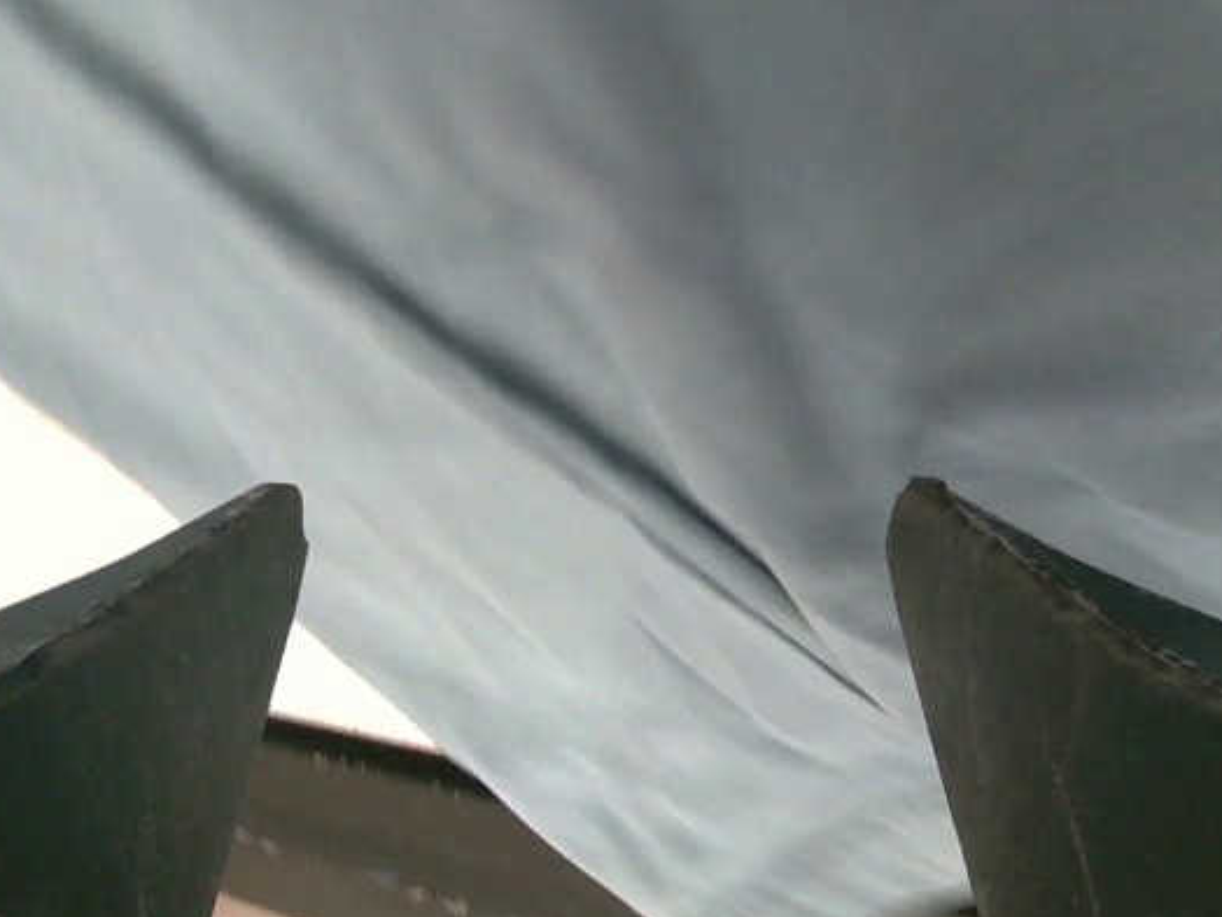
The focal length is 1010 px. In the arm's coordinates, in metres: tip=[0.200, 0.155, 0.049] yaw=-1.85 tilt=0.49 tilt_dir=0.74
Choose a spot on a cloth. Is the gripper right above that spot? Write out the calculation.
Cloth: at (586, 180)
Going straight down, the gripper lands at: (667, 360)
Offset right in the image: about -0.015 m
Offset up in the image: about 0.031 m
Image right, in the arm's axes = (cos(yaw), sin(yaw)) = (cos(-1.85), sin(-1.85)) = (-0.276, -0.961)
Image up, in the arm's axes = (-sin(yaw), cos(yaw)) = (0.961, -0.276)
Move = offset right * image right + offset up * image up = -0.015 * (-0.276, -0.961) + 0.031 * (0.961, -0.276) = (0.034, 0.006) m
Goal = tip + move = (0.200, 0.155) + (0.034, 0.006) = (0.234, 0.161) m
Distance to move = sqrt(0.034^2 + 0.006^2) = 0.035 m
Lined up (within 0.02 m)? 0.035 >= 0.02, so no
